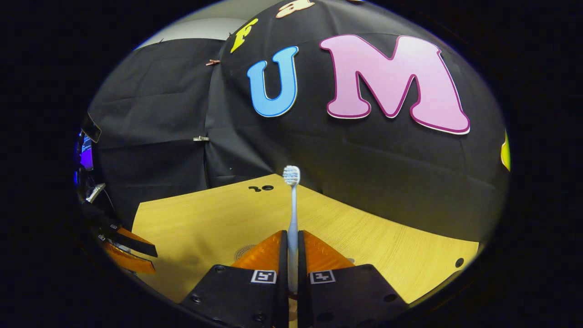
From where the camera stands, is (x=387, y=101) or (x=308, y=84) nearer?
(x=387, y=101)

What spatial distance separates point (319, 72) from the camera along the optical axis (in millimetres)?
333

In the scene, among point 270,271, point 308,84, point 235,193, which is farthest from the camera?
point 235,193

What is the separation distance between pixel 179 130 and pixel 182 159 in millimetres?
227

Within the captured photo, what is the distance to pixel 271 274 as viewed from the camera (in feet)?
0.20

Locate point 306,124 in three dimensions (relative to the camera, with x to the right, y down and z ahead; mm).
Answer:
(49, -163, 454)

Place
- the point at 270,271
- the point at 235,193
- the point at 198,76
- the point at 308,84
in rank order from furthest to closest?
the point at 198,76
the point at 235,193
the point at 308,84
the point at 270,271

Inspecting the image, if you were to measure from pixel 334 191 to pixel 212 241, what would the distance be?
42.3 cm

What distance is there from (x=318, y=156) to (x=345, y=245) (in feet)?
1.05

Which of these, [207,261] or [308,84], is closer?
[207,261]

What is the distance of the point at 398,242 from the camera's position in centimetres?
24.4

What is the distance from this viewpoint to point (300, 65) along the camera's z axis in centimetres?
36.3

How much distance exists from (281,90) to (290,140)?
21.9 cm

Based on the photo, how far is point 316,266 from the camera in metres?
0.07

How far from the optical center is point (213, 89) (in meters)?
0.79

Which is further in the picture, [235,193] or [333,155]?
[235,193]

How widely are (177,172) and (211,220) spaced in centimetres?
74.4

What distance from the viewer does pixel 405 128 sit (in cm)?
23.6

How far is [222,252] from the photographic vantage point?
256 mm

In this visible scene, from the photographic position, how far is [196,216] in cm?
40.2

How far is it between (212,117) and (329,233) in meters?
1.02

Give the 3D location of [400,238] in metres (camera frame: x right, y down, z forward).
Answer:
(0.280, 0.205, 0.254)

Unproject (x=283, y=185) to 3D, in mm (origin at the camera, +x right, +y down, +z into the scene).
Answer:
(-36, 92, 675)
